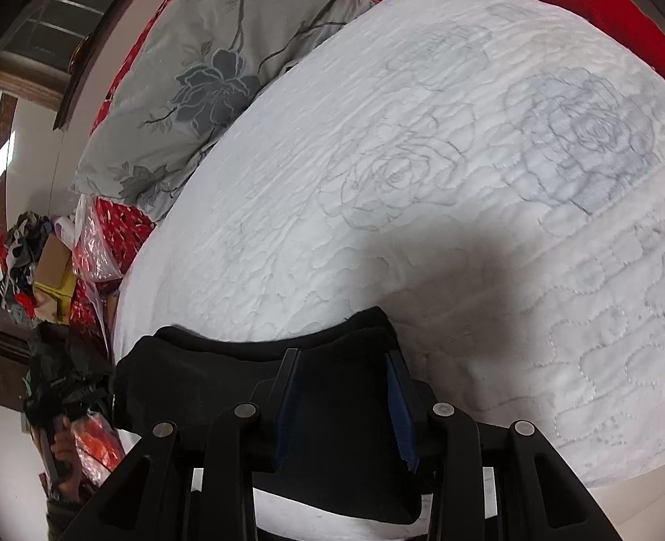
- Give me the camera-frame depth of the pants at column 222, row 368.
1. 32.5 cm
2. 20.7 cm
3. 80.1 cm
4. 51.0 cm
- 2.
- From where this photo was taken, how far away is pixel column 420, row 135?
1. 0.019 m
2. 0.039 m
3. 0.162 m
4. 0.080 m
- 3.
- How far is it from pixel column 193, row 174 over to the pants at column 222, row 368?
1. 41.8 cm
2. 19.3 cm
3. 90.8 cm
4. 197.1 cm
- 1.
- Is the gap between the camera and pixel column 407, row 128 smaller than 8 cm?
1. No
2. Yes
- 1.
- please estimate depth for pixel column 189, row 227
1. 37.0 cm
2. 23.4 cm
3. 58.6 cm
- 1.
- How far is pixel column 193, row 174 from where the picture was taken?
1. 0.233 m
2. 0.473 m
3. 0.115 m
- 2.
